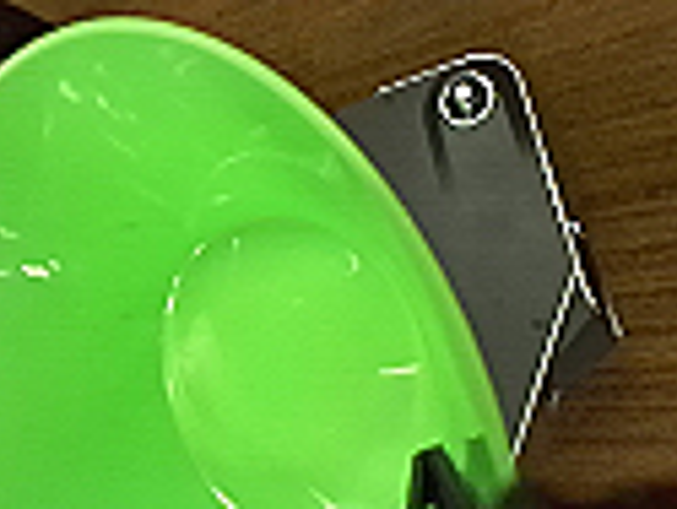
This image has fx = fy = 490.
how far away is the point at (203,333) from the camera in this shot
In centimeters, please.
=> 18.4
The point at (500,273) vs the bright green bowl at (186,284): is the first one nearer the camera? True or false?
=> false
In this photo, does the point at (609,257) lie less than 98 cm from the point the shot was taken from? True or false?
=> true
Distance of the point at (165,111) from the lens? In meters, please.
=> 0.153
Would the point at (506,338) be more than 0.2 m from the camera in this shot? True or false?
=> true
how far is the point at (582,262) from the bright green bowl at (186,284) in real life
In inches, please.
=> 15.3
